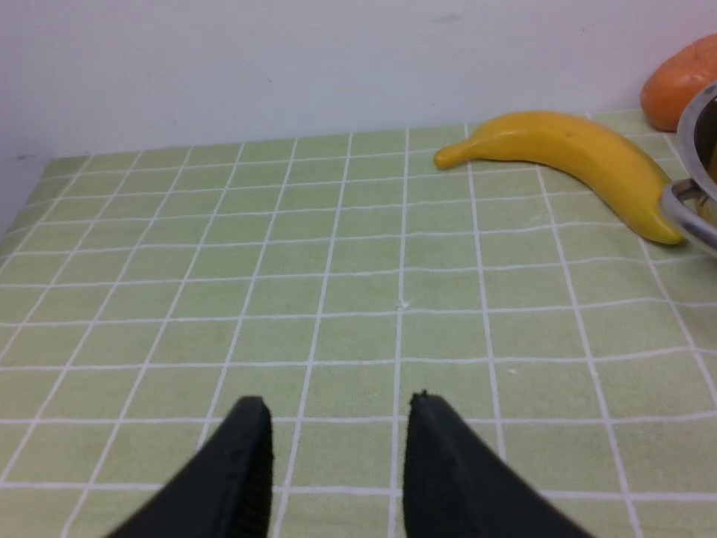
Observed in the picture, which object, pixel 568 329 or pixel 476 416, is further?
pixel 568 329

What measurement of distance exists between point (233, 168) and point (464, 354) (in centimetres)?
29.0

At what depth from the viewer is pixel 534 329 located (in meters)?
0.37

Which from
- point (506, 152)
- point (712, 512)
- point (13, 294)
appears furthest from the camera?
point (506, 152)

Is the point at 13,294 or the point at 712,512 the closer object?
the point at 712,512

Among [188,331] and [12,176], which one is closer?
[188,331]

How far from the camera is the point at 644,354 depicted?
35.3 centimetres

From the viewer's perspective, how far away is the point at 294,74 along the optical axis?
0.56m

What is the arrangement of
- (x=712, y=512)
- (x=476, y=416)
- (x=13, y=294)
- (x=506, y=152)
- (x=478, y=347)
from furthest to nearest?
(x=506, y=152)
(x=13, y=294)
(x=478, y=347)
(x=476, y=416)
(x=712, y=512)

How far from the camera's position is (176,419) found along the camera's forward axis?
343 mm

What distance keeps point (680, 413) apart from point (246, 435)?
28.1 centimetres

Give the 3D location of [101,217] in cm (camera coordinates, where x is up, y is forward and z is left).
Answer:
(4.1, 52.0, 20.1)

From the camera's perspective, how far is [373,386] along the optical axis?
0.35 metres

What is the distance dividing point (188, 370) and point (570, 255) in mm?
241

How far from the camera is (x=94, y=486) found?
12.32 inches

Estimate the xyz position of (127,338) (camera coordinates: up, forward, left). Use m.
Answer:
(-0.042, 0.398, 0.139)

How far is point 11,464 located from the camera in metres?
0.33

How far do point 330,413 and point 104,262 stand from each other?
0.731 ft

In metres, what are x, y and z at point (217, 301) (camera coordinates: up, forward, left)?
(-0.020, 0.419, 0.088)

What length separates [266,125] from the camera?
596mm

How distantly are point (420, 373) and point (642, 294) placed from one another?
0.14m

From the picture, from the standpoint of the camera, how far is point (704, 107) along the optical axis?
1.332ft

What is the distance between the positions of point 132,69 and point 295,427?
0.38 metres
